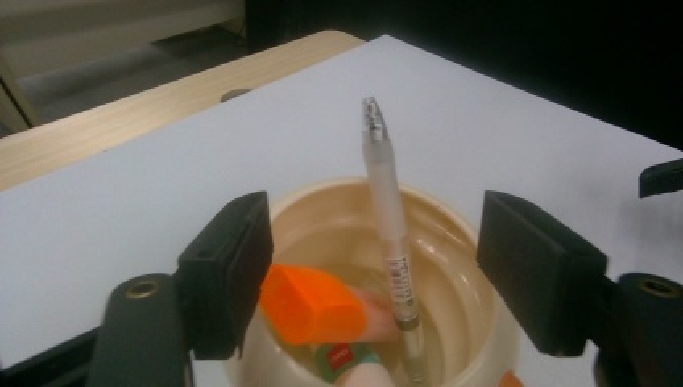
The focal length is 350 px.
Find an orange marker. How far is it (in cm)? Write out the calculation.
Pixel: (321, 312)
Edges: (328, 274), (328, 342)
Size in the image = 342 - 274 = 68 px
Real size ~ 2.0 cm
Distance = focal length * real size / size in the image = 350 * 2.0 / 68 = 10.3 cm
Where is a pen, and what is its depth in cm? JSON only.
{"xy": [377, 149], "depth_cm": 12.6}
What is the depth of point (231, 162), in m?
0.286
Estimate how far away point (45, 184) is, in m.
0.250
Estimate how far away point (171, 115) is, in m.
0.360
